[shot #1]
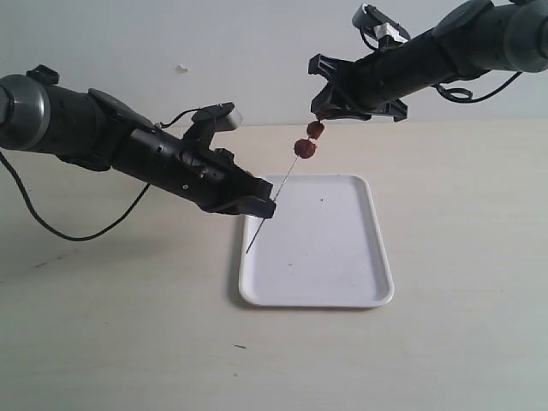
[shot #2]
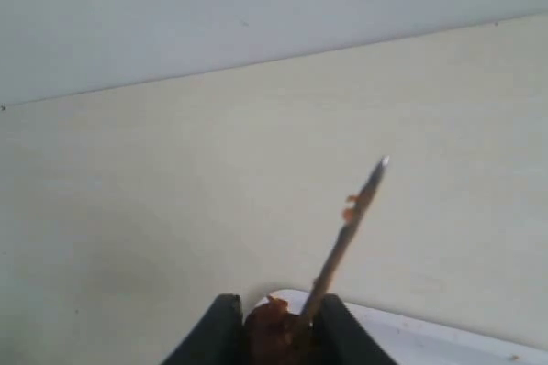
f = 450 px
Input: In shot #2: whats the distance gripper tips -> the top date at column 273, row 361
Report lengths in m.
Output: roughly 0.020 metres
